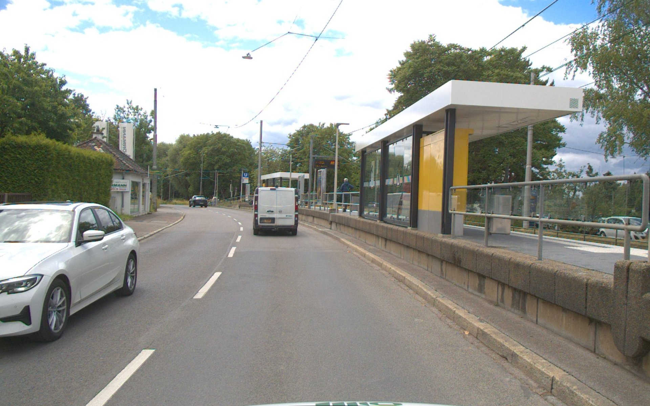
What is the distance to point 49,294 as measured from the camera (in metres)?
5.91

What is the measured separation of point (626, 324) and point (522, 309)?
2.25 m

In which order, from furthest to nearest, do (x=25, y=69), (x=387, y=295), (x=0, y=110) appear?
(x=25, y=69) > (x=0, y=110) > (x=387, y=295)

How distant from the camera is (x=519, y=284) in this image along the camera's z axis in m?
6.59

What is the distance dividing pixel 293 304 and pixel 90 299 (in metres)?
2.79

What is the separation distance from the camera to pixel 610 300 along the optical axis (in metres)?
4.72

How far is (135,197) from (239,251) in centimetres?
2007

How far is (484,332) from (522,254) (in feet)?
4.46

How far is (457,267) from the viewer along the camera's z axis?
364 inches

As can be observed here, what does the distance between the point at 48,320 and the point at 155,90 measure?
43.3 meters

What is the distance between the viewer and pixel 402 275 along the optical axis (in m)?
10.7

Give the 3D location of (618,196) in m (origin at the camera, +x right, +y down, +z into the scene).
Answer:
(14.97, -0.16, 28.44)

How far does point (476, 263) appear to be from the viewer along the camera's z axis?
8.20 metres

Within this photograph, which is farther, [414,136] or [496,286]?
[414,136]

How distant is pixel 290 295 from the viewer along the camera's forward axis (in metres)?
8.88

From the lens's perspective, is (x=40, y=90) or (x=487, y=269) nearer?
(x=487, y=269)

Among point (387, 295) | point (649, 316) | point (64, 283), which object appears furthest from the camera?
point (387, 295)

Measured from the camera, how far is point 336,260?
1415 cm

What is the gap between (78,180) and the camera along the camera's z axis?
19471mm

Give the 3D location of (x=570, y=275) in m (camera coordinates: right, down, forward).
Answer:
(2.38, 0.71, 5.41)

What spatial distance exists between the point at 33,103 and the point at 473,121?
60.9 ft

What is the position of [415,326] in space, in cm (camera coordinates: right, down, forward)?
(106, 151, 684)

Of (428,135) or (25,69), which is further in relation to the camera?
(25,69)
